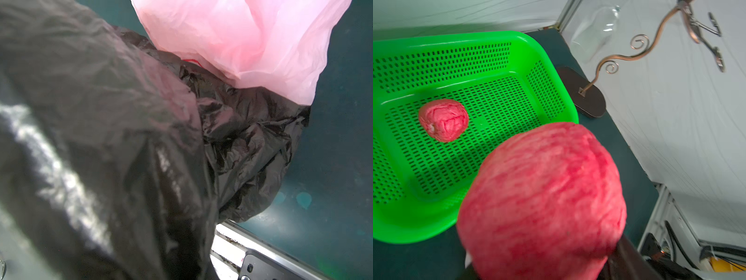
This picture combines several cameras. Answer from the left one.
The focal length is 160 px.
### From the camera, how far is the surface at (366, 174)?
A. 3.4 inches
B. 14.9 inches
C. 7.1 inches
C. 7.1 inches

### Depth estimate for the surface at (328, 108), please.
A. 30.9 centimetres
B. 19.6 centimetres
B. 19.6 centimetres

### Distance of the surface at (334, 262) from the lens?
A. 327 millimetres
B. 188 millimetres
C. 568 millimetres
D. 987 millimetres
B. 188 millimetres

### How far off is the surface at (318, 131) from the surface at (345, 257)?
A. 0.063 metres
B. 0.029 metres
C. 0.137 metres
C. 0.137 metres

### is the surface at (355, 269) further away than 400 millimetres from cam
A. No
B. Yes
A. No

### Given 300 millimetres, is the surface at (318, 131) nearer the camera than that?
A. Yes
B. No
A. Yes

